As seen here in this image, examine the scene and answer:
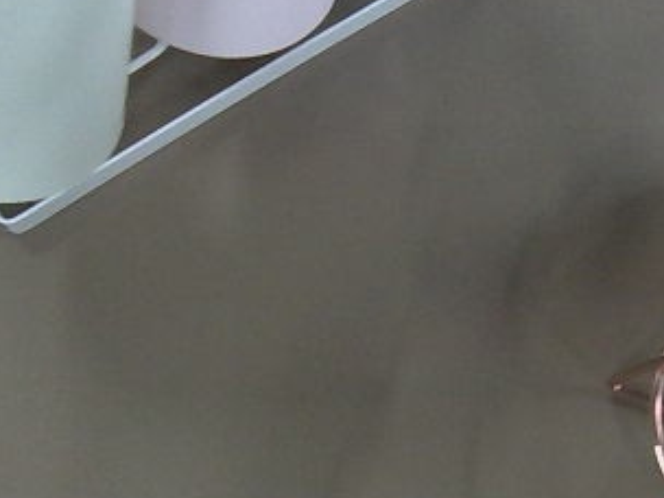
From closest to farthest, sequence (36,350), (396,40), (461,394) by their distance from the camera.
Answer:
1. (36,350)
2. (461,394)
3. (396,40)

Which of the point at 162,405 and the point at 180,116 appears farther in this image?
the point at 180,116

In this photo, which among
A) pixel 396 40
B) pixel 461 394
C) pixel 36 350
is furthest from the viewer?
pixel 396 40

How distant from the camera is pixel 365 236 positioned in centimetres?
36.5

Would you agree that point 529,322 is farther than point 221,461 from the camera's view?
Yes

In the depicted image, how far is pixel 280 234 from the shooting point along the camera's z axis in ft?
1.177

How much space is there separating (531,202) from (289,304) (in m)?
0.101

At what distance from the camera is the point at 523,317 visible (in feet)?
1.205

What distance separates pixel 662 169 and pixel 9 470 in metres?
0.261

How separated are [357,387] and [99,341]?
3.39 inches

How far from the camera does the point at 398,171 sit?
0.374 metres

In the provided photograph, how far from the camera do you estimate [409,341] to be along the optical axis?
357 millimetres

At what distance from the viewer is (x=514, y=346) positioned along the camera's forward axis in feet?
1.194

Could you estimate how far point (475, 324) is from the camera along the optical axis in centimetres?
36.4

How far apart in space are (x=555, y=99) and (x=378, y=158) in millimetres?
76

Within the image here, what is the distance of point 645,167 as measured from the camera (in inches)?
15.46

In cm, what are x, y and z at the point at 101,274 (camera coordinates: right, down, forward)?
(-7.5, 0.9, 34.3)

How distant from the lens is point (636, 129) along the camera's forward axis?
0.396 m

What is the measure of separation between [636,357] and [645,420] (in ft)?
0.079

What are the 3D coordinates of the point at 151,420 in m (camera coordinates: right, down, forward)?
(-0.058, 0.056, 0.334)

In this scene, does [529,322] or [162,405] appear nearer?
[162,405]

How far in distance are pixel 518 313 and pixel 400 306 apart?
4.5cm

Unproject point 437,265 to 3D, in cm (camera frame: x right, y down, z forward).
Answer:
(3.8, 0.6, 36.7)
